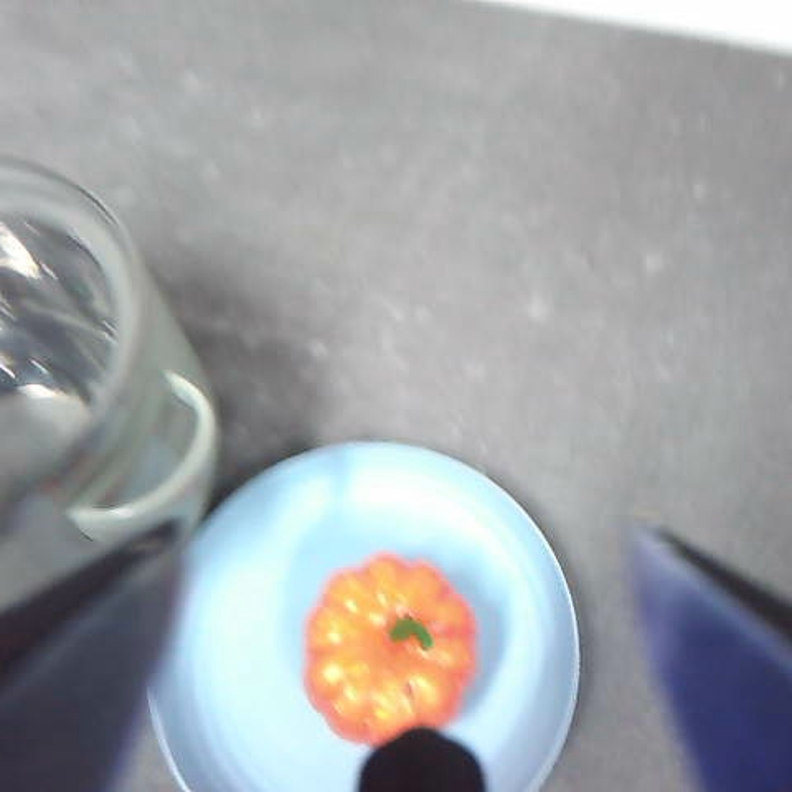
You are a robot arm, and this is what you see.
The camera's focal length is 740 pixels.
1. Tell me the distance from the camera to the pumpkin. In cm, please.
31.3
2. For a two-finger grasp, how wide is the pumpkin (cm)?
7.3
